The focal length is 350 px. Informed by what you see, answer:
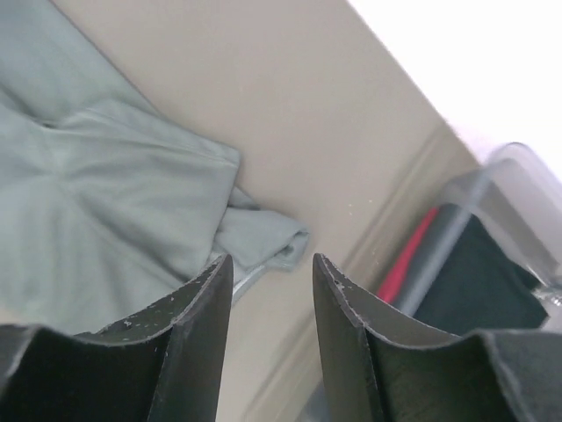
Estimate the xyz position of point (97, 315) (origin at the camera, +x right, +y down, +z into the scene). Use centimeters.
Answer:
(-15.0, 8.3, 28.0)

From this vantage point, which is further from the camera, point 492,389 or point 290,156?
point 290,156

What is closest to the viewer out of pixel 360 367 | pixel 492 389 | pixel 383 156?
pixel 492 389

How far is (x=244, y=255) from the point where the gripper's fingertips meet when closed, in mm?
174

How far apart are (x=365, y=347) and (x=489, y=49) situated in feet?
1.188

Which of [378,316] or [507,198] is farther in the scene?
[507,198]

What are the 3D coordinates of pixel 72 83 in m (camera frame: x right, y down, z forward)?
(-0.169, -0.106, 0.276)

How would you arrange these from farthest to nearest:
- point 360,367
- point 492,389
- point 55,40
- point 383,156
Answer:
point 383,156, point 55,40, point 360,367, point 492,389

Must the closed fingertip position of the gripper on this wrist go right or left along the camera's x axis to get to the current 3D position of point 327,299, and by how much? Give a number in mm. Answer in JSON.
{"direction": "right", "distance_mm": 18}

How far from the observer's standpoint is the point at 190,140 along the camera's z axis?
0.307m

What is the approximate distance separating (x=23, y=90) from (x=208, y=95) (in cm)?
14.4

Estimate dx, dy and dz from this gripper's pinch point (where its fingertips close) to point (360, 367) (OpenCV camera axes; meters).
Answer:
(0.019, 0.010, -0.083)

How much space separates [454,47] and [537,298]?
0.327 m

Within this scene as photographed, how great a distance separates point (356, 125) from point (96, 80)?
250 millimetres

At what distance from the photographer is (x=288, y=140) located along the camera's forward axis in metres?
0.342

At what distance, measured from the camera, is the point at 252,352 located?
0.325 metres

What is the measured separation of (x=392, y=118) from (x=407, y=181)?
0.240 feet

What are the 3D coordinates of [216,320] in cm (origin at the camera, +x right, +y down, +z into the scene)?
(-2.0, 3.2, 10.5)

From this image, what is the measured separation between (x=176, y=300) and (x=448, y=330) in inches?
13.71

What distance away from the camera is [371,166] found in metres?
0.375

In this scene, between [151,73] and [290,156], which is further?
[290,156]

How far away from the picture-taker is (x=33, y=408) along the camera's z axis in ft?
0.105

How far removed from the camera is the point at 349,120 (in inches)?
14.46

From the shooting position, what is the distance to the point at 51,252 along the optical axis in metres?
0.269

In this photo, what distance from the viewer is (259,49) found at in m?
0.333

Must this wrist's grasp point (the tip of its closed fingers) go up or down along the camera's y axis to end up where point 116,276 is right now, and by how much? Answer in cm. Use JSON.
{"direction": "down", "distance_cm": 3.2}

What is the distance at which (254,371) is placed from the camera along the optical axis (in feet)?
1.066
